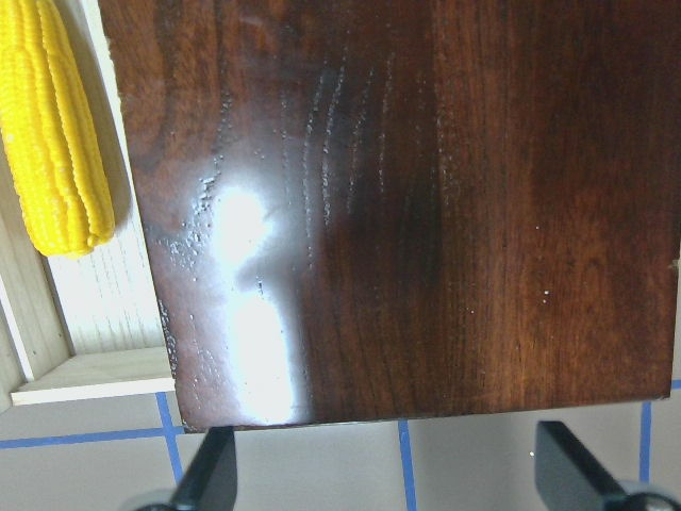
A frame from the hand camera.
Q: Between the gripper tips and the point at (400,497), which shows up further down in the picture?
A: the point at (400,497)
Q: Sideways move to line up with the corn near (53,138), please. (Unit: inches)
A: 7.0 to the left
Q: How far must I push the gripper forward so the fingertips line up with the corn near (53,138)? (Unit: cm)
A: 13.0
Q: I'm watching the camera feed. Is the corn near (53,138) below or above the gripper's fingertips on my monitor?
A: above
